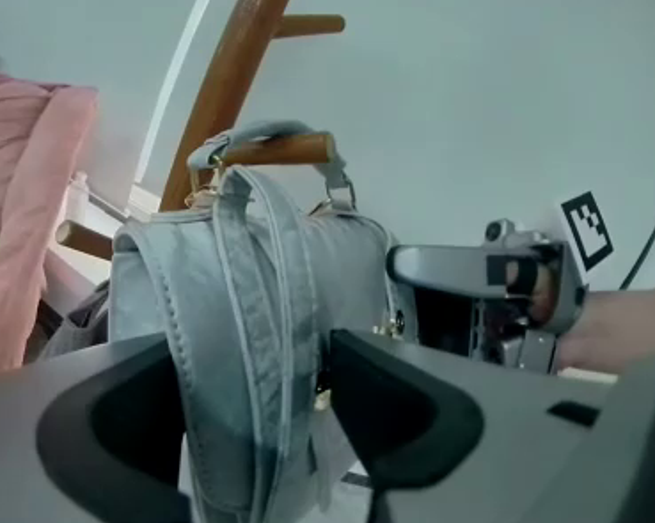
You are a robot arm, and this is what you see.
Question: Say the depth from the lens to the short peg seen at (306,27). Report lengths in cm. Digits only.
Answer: 15.6

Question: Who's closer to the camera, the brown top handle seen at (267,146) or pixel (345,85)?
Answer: brown top handle seen at (267,146)

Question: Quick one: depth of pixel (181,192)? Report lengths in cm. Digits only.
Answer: 17.0

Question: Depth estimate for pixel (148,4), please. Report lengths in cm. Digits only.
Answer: 39.4

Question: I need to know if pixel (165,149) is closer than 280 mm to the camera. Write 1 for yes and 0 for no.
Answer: 0

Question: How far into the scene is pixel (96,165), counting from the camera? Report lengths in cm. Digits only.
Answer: 59.7

